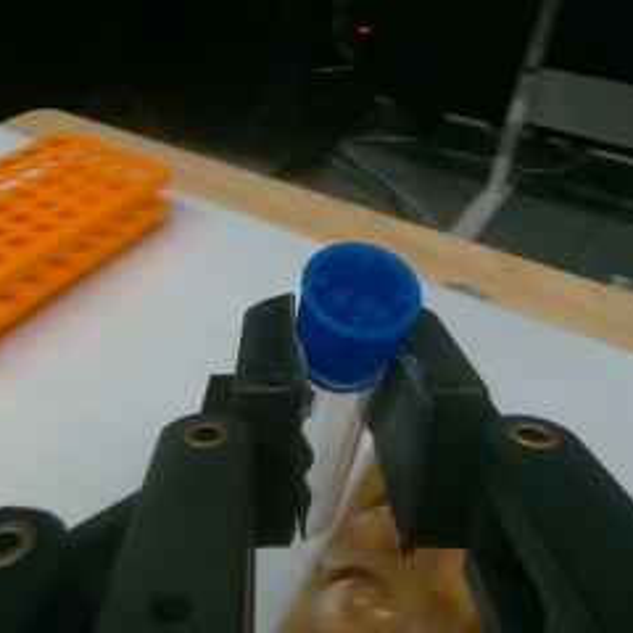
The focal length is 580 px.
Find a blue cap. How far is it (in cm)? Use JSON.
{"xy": [362, 299], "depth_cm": 8.6}
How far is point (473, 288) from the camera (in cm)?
44.2
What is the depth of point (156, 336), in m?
0.37
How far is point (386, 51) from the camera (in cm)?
195.8
